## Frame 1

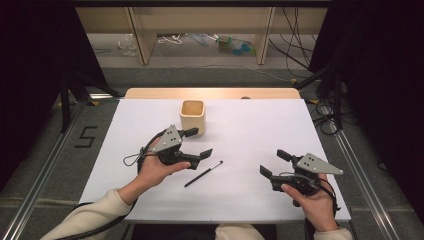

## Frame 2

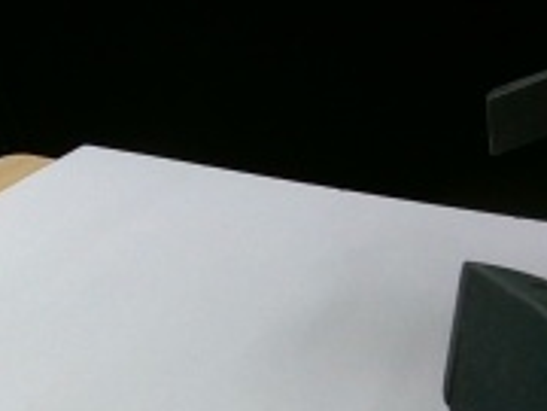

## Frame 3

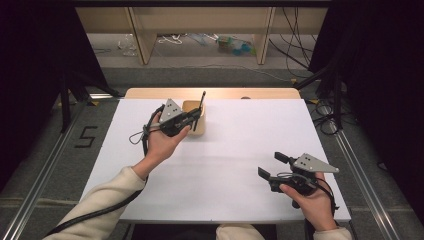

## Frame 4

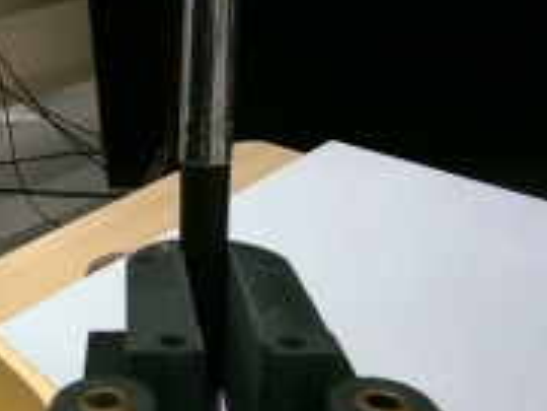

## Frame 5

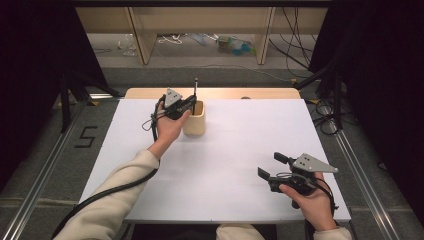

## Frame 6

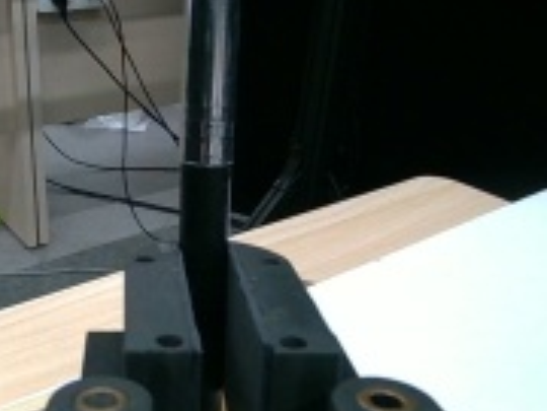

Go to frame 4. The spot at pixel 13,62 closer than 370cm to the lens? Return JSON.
{"estimate": true}
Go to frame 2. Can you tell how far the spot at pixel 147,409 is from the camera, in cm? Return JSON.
{"estimate_cm": 30.9}
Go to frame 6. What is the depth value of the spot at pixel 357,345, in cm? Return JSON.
{"estimate_cm": 34.1}
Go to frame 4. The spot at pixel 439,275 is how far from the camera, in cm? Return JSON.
{"estimate_cm": 43.9}
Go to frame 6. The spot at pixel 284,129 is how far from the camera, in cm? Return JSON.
{"estimate_cm": 143.7}
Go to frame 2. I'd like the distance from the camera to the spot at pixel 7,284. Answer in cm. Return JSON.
{"estimate_cm": 40.0}
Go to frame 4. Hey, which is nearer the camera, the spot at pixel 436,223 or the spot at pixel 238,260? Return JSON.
{"estimate": "spot at pixel 238,260"}
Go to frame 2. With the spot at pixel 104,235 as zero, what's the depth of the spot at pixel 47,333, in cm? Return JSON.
{"estimate_cm": -10.7}
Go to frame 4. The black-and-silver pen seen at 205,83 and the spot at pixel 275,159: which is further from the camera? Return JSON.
{"estimate": "spot at pixel 275,159"}
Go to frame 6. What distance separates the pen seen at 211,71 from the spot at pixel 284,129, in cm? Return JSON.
{"estimate_cm": 134.5}
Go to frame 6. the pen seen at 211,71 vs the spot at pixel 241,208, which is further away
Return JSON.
{"estimate": "spot at pixel 241,208"}
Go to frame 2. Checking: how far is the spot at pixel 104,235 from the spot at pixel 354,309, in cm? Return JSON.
{"estimate_cm": 18.4}
